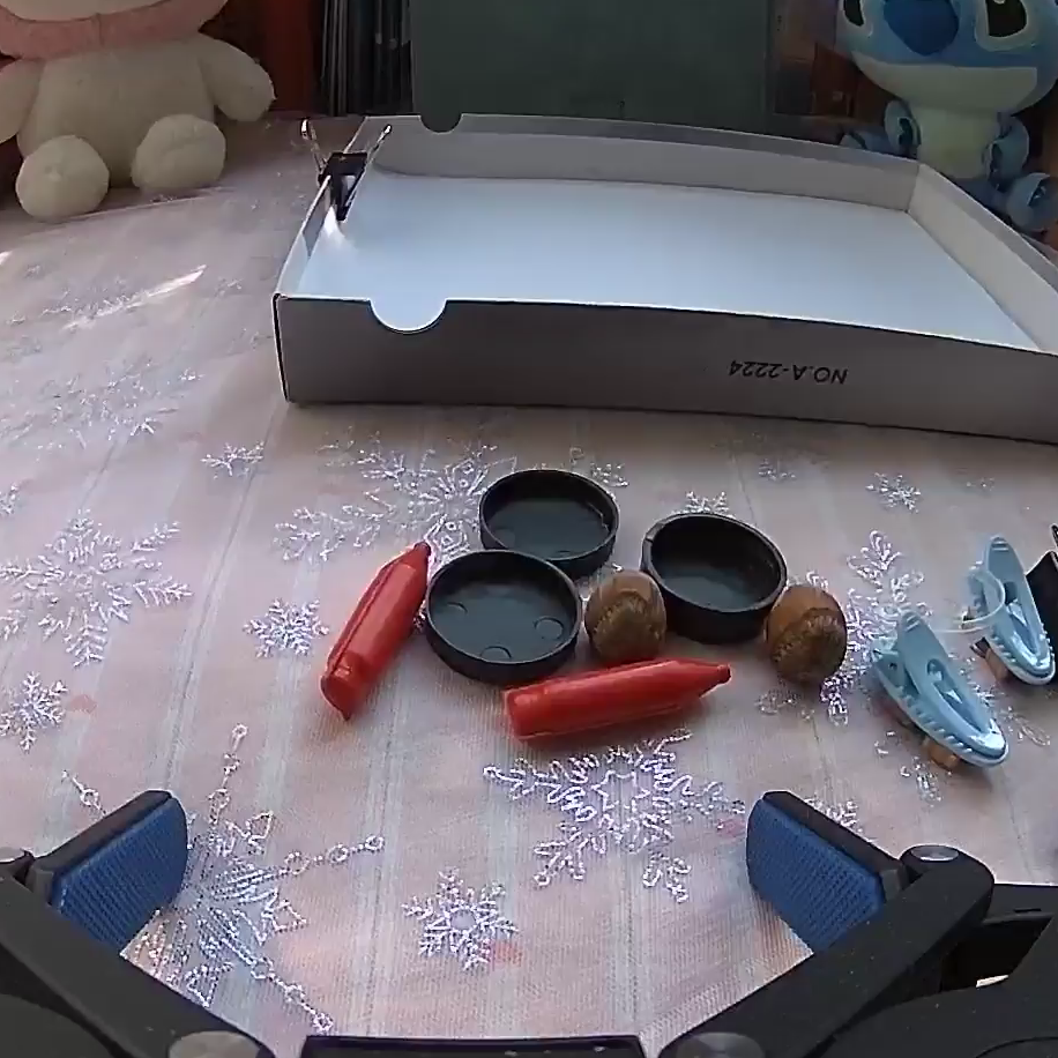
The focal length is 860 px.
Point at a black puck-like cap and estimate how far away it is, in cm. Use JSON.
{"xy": [499, 610], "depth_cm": 18.9}
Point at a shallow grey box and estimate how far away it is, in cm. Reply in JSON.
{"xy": [506, 260], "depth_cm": 32.1}
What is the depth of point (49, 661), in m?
0.177
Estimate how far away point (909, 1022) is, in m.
0.057
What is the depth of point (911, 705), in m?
0.165
